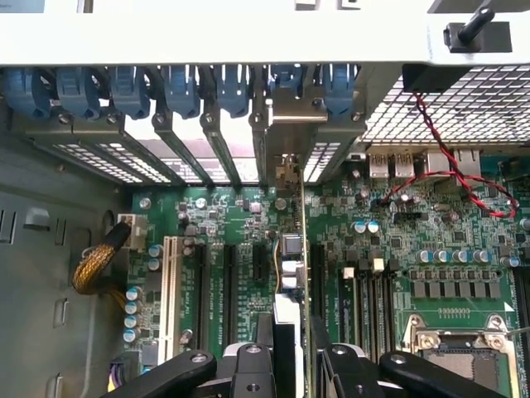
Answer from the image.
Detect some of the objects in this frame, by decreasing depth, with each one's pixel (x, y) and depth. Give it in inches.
1. black memory slot: [202, 274]; 9.1 in
2. black memory slot: [230, 279]; 9.1 in
3. green motherboard: [423, 274]; 9.0 in
4. black memory slot: [522, 275]; 8.9 in
5. black memory slot: [317, 287]; 8.9 in
6. black memory slot: [387, 281]; 8.9 in
7. black memory slot: [372, 283]; 8.9 in
8. silver capacitor: [421, 256]; 8.8 in
9. silver capacitor: [459, 256]; 8.8 in
10. silver capacitor: [440, 255]; 8.8 in
11. silver capacitor: [479, 256]; 8.8 in
12. white expansion slot: [168, 348]; 8.5 in
13. blue plastic clip: [290, 76]; 5.1 in
14. blue plastic clip: [182, 98]; 4.9 in
15. blue plastic clip: [233, 96]; 4.9 in
16. blue plastic clip: [130, 96]; 4.9 in
17. blue plastic clip: [25, 91]; 4.8 in
18. blue plastic clip: [77, 91]; 4.8 in
19. blue plastic clip: [338, 83]; 4.8 in

